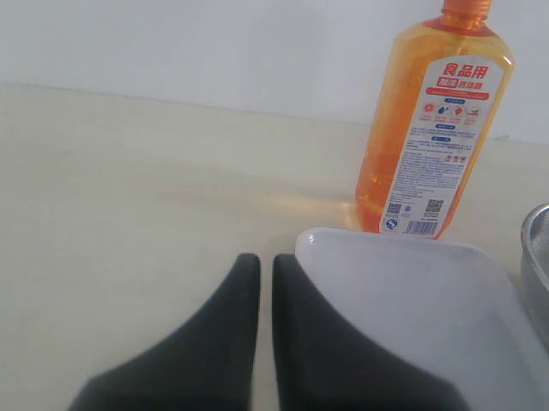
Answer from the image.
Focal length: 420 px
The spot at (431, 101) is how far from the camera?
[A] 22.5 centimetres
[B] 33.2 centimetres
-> [B] 33.2 centimetres
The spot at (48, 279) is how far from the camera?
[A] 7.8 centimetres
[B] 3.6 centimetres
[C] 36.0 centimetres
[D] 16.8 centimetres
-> [C] 36.0 centimetres
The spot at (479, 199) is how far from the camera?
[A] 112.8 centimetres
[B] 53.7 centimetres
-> [B] 53.7 centimetres
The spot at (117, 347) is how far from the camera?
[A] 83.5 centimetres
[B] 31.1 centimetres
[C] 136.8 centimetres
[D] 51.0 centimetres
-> [B] 31.1 centimetres
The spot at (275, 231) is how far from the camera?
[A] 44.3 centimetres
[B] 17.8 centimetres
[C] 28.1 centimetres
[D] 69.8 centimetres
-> [A] 44.3 centimetres
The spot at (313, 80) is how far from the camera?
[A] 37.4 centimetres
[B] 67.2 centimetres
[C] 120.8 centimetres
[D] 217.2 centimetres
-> [B] 67.2 centimetres
